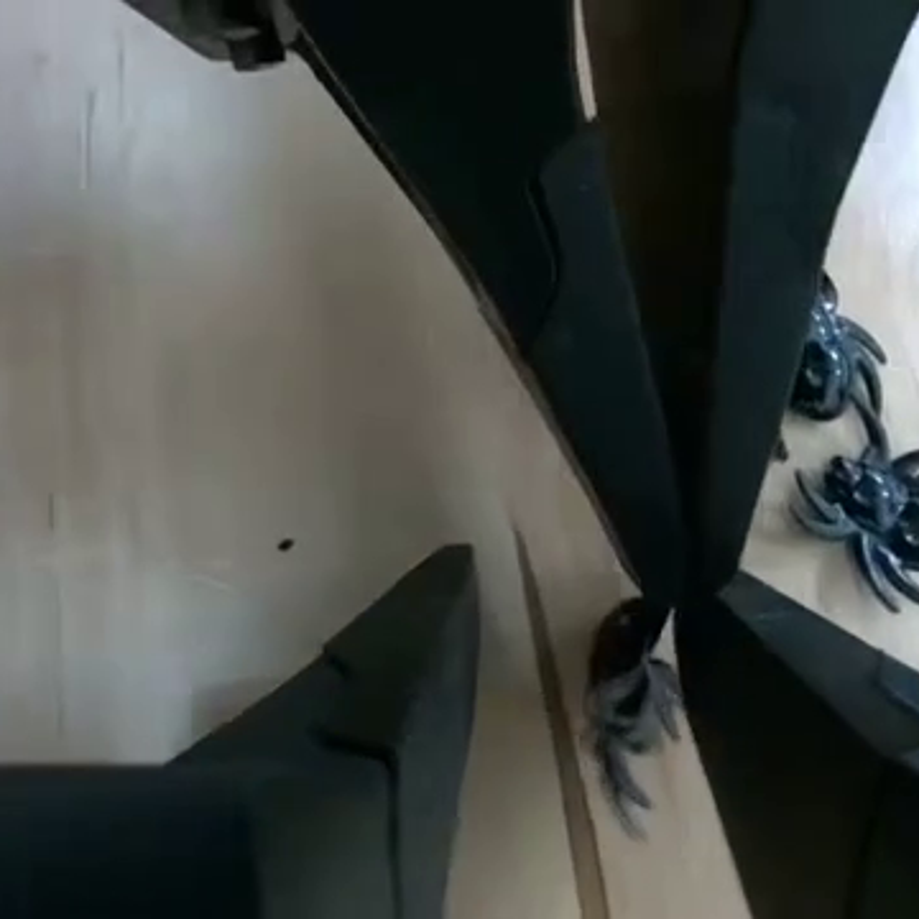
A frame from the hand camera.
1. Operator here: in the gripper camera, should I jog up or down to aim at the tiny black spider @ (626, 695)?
down
